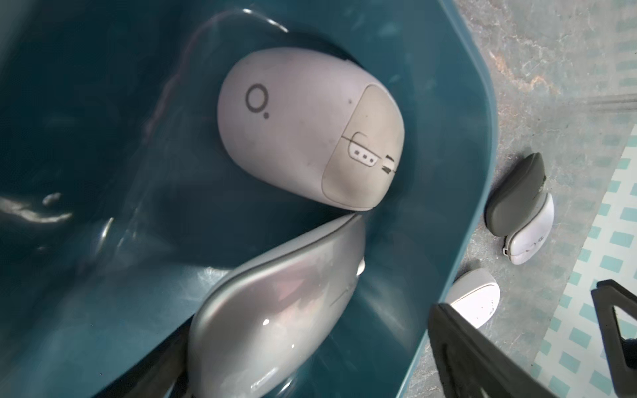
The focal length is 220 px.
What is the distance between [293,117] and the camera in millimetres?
91

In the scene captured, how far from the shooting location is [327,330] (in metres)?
0.106

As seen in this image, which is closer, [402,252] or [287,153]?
[287,153]

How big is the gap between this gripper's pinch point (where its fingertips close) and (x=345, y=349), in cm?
7.0

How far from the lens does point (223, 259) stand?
0.121m

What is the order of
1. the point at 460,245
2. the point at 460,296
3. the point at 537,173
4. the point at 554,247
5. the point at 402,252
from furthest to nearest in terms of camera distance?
the point at 554,247 > the point at 537,173 > the point at 460,296 > the point at 402,252 > the point at 460,245

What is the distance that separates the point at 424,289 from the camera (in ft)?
0.421

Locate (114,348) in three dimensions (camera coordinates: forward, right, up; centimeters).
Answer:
(10.5, -9.7, -6.8)

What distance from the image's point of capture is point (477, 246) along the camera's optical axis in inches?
10.49

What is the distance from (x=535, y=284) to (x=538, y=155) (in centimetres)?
27.2

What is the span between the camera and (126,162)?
9.2 centimetres

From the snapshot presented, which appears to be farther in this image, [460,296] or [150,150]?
[460,296]

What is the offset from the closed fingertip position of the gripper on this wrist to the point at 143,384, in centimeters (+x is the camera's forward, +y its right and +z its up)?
(-3.6, -4.8, 0.3)

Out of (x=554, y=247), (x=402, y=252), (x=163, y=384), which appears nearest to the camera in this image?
(x=163, y=384)

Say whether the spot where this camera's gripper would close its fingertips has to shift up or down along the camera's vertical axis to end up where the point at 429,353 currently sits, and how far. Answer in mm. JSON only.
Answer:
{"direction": "down", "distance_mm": 125}

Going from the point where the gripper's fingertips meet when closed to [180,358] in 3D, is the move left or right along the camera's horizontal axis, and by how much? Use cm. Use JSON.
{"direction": "left", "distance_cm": 4.7}

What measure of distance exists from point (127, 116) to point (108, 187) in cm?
2.8

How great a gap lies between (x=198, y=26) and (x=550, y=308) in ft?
2.474

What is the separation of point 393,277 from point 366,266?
0.069 ft

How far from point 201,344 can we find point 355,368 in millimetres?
106

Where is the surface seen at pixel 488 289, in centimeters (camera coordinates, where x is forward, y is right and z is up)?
(24.0, 18.0, -9.8)

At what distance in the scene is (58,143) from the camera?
8.0 cm

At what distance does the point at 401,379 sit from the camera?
0.398ft

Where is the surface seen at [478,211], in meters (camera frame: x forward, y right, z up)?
(0.117, 0.082, -0.009)

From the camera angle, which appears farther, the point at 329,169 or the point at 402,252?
the point at 402,252

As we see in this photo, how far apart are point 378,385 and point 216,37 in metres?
0.186

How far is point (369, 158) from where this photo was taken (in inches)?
4.24
